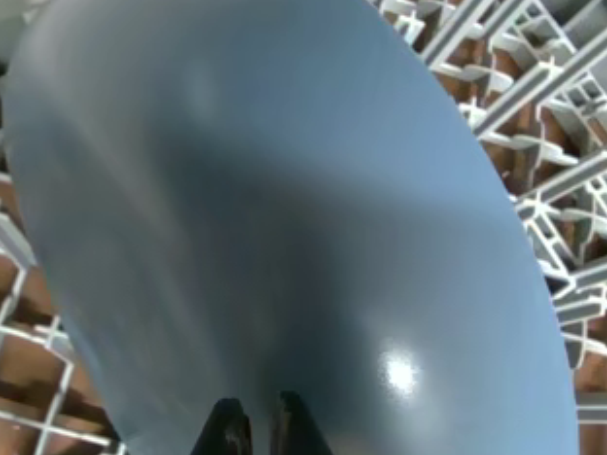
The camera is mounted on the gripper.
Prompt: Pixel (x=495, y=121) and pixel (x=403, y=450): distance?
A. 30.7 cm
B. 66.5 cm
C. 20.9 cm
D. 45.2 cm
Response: A

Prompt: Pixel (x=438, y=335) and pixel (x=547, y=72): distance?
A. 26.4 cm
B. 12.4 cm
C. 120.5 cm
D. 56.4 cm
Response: A

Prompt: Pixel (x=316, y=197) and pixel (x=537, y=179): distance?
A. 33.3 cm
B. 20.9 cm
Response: A

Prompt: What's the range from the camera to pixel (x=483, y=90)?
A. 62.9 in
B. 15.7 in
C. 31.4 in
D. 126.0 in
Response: B

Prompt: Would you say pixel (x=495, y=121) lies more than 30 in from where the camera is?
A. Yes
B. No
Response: B

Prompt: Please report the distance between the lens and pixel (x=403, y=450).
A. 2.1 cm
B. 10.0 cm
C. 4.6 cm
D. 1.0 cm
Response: B

